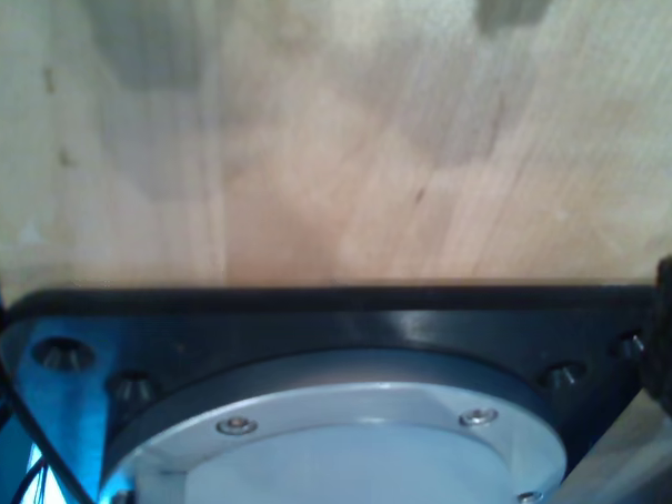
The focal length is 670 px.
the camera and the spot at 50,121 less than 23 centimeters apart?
Yep
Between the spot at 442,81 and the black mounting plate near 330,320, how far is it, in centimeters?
5.3 centimeters
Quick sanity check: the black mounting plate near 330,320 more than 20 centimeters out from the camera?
Nope
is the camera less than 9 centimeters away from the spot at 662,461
Nope
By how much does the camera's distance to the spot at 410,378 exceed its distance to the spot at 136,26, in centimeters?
4.8 centimeters
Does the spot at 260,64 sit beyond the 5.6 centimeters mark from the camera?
Yep
